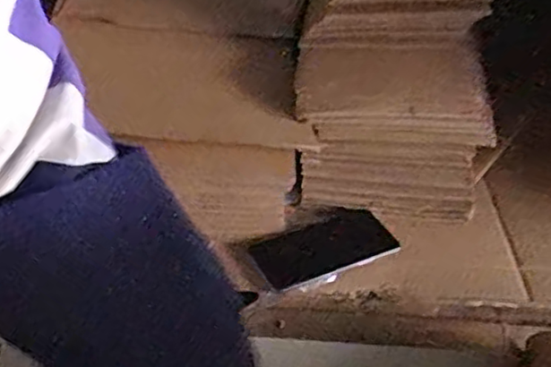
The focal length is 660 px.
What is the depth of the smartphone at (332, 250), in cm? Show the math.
Opposite edges: (258, 272), (383, 224)
Real size across the line of sight: about 15.5 cm
Size in the image = sqrt((383 - 258)^2 + (272 - 224)^2) = 134 px
Depth = focal length * real size / size in the image = 660 * 15.5 / 134 = 76.3 cm
